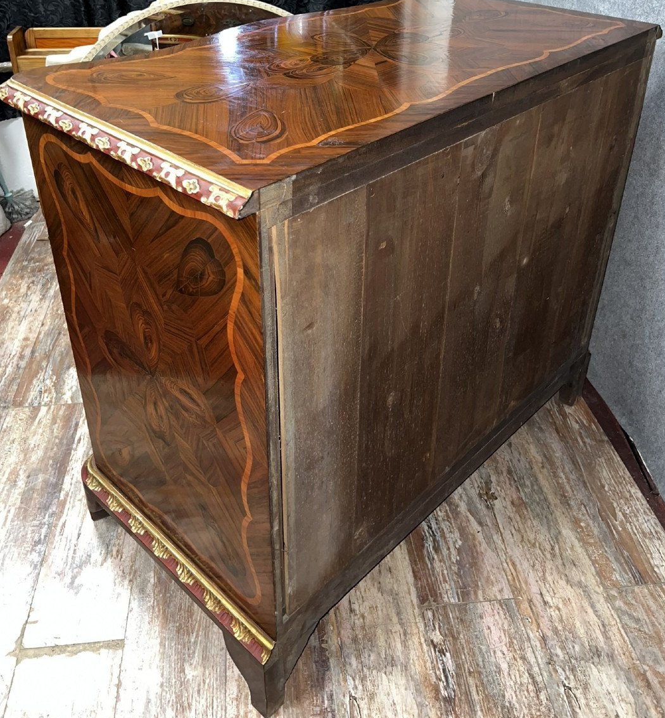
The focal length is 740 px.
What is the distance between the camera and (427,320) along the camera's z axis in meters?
1.07

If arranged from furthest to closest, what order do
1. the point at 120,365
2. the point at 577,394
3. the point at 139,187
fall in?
the point at 577,394, the point at 120,365, the point at 139,187

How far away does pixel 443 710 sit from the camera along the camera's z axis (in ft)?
3.82

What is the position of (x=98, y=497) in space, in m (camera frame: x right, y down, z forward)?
(-0.43, 0.25, 1.36)

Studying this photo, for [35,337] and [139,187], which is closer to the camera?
[139,187]

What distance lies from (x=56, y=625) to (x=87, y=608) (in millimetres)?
58

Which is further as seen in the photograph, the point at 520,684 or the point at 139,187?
the point at 520,684

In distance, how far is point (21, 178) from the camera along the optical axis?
2903 mm

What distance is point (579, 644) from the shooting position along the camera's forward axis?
4.13 feet

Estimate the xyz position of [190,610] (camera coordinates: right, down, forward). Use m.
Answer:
(-0.25, 0.44, 1.31)

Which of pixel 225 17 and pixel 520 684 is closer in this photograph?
pixel 520 684

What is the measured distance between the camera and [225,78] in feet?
3.34

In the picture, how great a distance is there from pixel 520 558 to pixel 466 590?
0.14 metres

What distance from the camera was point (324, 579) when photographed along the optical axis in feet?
3.72

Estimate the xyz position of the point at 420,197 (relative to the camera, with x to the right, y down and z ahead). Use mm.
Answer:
(109, -202, 925)

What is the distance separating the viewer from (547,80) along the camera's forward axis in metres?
1.06

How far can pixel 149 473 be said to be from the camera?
1204 mm

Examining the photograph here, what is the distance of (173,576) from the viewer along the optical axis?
1208mm

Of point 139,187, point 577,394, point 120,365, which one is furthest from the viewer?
point 577,394

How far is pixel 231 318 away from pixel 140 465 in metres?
0.49

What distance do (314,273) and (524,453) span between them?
99cm

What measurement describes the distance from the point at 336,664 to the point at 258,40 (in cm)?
103

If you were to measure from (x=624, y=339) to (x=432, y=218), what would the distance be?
2.84ft
